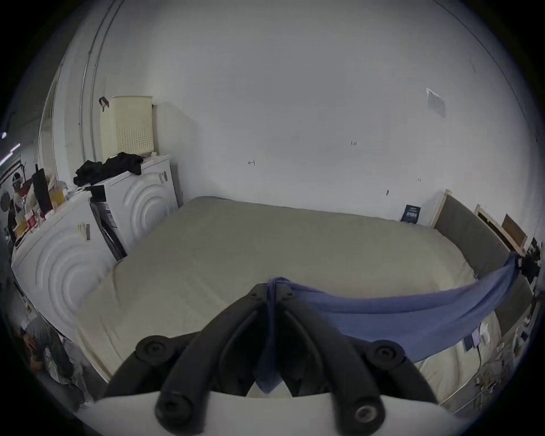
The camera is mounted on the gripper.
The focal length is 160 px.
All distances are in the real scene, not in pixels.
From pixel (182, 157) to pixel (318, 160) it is 1.000m.
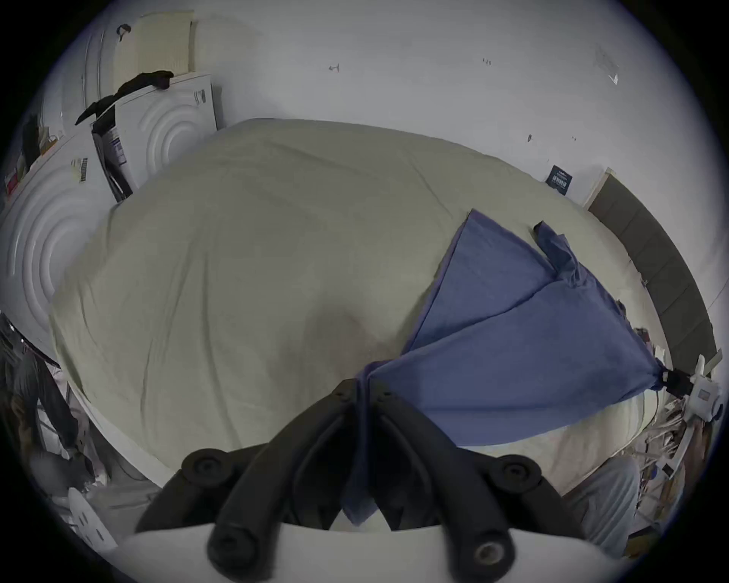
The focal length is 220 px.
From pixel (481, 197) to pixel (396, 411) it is 0.487m.
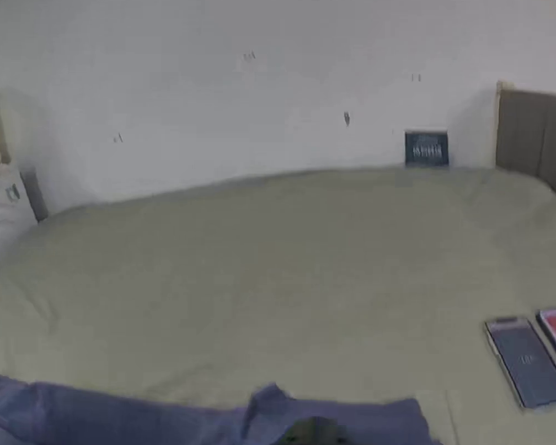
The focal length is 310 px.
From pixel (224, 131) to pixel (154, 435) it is 1.147m.
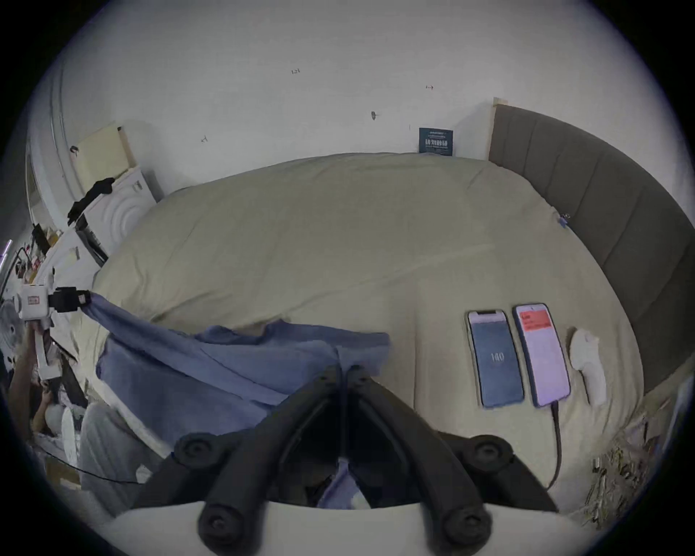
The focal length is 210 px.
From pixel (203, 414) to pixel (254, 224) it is 0.441m.
